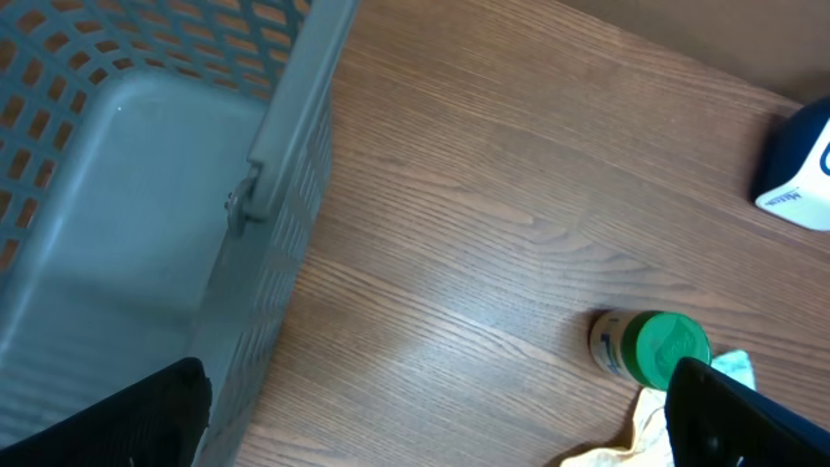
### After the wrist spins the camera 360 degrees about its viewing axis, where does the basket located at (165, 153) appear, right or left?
Left

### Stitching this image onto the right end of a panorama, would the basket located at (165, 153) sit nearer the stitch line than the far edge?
Yes

